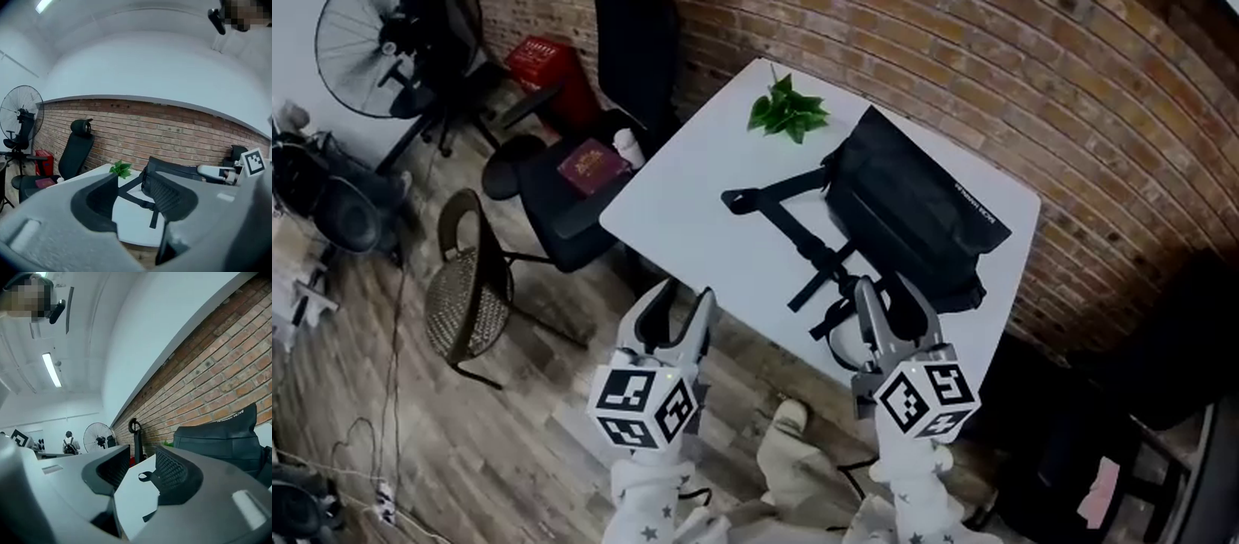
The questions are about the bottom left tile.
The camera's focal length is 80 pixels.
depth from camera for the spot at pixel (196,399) Along the camera's viewing axis, the spot at pixel (196,399) is 43.3 cm out.
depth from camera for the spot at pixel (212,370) Along the camera's viewing axis, the spot at pixel (212,370) is 31.7 cm out.
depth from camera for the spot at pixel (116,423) Along the camera's viewing axis, the spot at pixel (116,423) is 226.9 cm out.
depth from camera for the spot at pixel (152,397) Along the camera's viewing axis, the spot at pixel (152,397) is 81.5 cm out.
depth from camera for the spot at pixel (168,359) Along the camera's viewing axis, the spot at pixel (168,359) is 56.3 cm out.
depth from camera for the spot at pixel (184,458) Along the camera's viewing axis, the spot at pixel (184,458) is 6.4 cm out.
